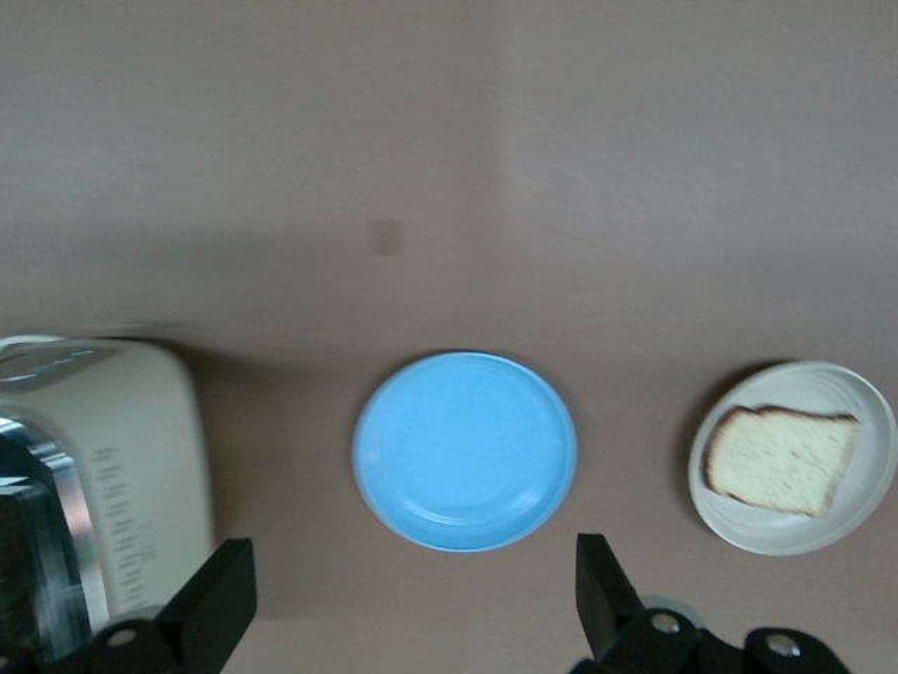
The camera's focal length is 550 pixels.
Regardless of apparent size in the photo, which is smaller, the blue plate @ column 466, row 445 or the toasted slice? Answer: The toasted slice
The toasted slice @ column 772, row 457 needs to end up where the blue plate @ column 466, row 445 is; how far left/right, up/down and forward/back should it go by the camera's axes? In mm, please. No need to be exact. Answer: Left: 291 mm, up: 12 mm, back: 4 mm
When the toaster is moved to the toasted slice, does it go right or left in the photo? Answer: Right
hey, quick one: if someone slid the toaster over to the blue plate @ column 466, row 445, would it be getting closer to the camera or farther from it? Answer: Farther
